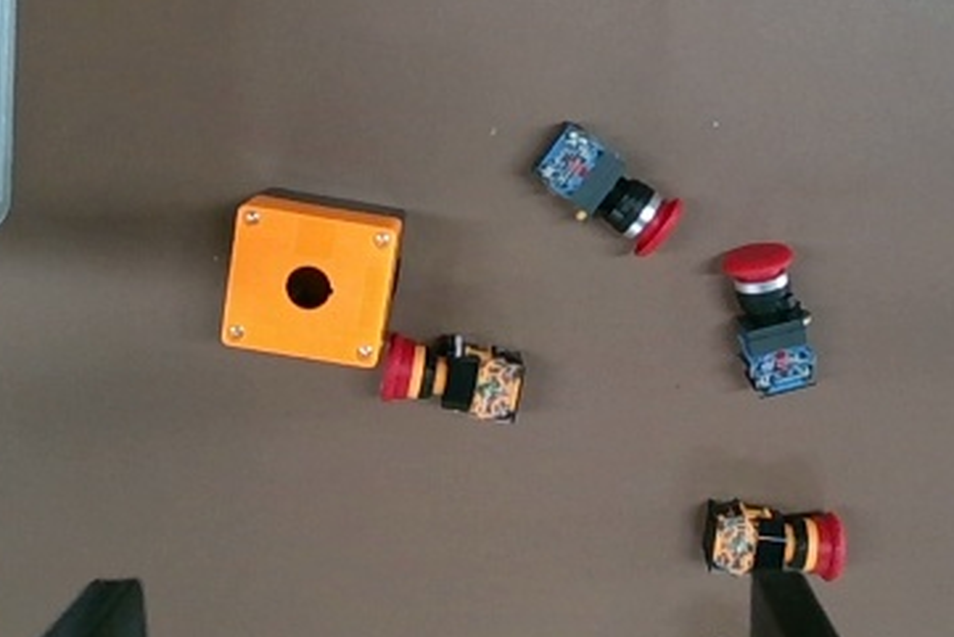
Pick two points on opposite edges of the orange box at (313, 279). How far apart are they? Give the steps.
Real size: about 7.9 cm
Edges: (230, 266), (392, 292)
Size in the image = sqrt((392 - 230)^2 + (292 - 266)^2) = 164 px
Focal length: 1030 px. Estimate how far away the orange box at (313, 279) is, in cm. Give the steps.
Distance = focal length * real size / size in the image = 1030 * 7.9 / 164 = 49.6 cm
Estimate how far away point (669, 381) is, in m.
0.578
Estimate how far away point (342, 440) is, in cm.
57.7
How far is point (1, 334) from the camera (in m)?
0.561
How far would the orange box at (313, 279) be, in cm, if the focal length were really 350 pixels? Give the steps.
Distance = focal length * real size / size in the image = 350 * 7.9 / 164 = 16.9 cm
